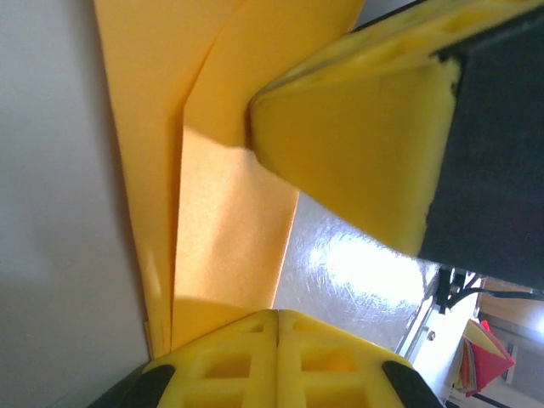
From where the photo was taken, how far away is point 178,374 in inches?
2.38

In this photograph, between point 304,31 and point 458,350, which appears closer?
point 304,31

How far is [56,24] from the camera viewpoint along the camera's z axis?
0.044 m

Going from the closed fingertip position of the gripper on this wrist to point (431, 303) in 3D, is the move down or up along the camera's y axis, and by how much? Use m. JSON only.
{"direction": "down", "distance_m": 0.058}

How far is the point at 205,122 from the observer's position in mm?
64

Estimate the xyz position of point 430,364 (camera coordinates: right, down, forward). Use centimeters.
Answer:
(18.6, 18.9, 38.9)

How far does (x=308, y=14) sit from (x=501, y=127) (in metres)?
0.052

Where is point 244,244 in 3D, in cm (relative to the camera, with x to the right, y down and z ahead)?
(-0.7, 1.0, 8.1)

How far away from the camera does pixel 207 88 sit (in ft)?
0.207

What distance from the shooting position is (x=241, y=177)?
0.075 m

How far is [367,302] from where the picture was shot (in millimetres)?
167

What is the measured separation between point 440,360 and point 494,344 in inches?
10.75

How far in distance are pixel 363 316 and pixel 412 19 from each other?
13.6 centimetres

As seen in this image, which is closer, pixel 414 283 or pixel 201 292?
pixel 201 292

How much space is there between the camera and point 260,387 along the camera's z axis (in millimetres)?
56

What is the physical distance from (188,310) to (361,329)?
0.124 m

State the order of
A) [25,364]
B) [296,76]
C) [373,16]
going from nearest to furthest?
1. [25,364]
2. [296,76]
3. [373,16]

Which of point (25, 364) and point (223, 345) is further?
point (223, 345)

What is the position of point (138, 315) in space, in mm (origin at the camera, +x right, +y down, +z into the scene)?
(-26, 22, 64)

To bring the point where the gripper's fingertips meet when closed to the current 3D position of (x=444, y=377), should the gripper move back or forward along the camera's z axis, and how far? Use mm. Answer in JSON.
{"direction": "forward", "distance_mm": 471}

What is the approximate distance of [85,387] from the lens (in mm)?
58

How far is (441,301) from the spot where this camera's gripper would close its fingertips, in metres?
0.299

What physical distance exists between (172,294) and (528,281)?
7.1cm

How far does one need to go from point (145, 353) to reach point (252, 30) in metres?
0.069

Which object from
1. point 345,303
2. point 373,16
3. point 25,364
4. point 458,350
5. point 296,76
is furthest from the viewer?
point 458,350

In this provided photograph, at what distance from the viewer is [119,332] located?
0.061m

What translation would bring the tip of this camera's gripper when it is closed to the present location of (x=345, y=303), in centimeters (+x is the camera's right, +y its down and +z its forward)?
(3.0, 0.8, 5.1)
